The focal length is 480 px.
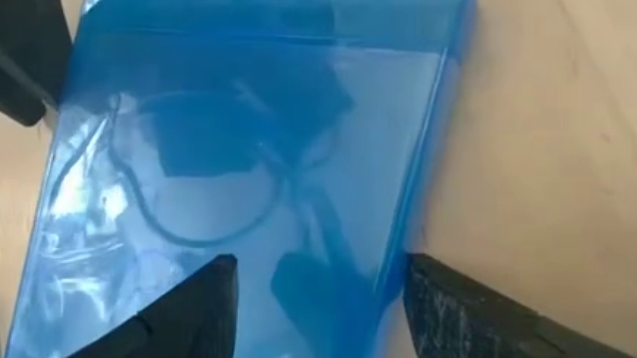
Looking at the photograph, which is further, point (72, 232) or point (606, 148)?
point (72, 232)

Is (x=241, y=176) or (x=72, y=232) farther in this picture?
(x=72, y=232)

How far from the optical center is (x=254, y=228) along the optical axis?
127mm

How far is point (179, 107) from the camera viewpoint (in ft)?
0.469

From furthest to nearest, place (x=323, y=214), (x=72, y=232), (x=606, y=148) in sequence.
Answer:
(x=72, y=232), (x=323, y=214), (x=606, y=148)

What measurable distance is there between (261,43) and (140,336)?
90mm

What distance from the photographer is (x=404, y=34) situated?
0.380 ft

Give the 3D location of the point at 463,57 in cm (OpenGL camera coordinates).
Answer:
(3.3, 2.8, -11.4)

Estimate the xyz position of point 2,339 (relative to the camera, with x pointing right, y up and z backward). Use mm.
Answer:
(-141, -72, -196)

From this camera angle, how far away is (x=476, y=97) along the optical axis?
111 mm

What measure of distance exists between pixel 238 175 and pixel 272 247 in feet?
0.074

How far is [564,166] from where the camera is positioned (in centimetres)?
10.0

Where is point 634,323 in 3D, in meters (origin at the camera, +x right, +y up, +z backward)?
(0.057, -0.026, -0.090)

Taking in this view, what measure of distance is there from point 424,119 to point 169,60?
0.268ft

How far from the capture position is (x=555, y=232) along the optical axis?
9.9 cm

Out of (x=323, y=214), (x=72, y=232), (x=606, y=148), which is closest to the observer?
(x=606, y=148)

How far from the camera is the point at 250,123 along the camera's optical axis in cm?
13.1

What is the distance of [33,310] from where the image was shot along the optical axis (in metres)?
0.159

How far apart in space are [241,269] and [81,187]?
7.1cm

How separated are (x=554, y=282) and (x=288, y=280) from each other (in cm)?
5.9

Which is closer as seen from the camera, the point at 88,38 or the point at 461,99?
the point at 461,99

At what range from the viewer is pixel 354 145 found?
0.118m
